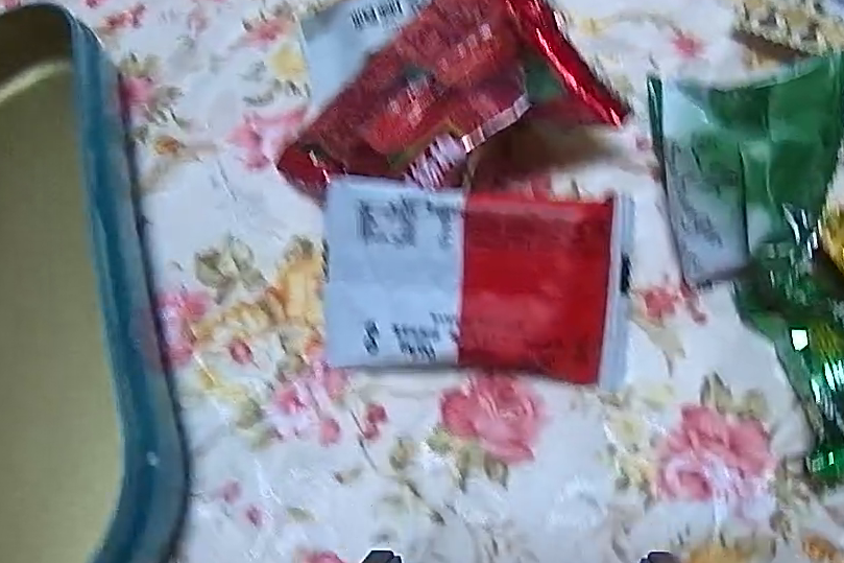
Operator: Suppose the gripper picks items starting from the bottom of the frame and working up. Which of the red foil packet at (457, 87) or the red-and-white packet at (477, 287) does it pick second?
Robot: the red foil packet
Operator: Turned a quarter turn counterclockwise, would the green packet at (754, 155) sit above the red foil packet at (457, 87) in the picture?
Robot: yes
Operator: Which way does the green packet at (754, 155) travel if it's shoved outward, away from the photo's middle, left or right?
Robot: right
